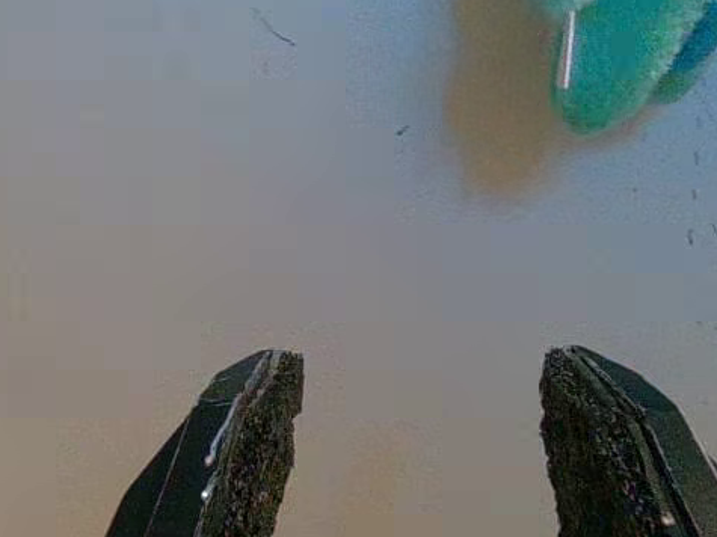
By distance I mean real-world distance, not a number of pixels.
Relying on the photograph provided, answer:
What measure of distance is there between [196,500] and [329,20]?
0.152 meters

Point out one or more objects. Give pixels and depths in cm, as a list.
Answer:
- plush (633, 27): 13.9 cm

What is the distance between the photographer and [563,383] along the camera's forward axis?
101 millimetres

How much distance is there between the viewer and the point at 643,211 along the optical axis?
19.4 centimetres

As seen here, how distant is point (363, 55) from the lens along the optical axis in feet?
0.618

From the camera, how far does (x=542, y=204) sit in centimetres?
19.7

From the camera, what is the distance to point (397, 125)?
0.648ft

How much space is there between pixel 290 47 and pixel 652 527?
0.537 ft

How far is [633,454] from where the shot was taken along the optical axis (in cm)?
7.7

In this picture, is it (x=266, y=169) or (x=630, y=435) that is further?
(x=266, y=169)

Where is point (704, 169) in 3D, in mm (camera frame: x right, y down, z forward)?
(105, -30, 189)

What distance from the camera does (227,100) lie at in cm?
20.1

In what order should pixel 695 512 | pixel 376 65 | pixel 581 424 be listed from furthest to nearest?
pixel 376 65, pixel 581 424, pixel 695 512

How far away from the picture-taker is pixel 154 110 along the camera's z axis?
206 millimetres

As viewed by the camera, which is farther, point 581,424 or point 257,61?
point 257,61

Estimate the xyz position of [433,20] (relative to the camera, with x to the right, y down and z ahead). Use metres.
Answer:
(0.022, -0.071, 0.180)

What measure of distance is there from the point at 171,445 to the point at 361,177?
13.9 cm
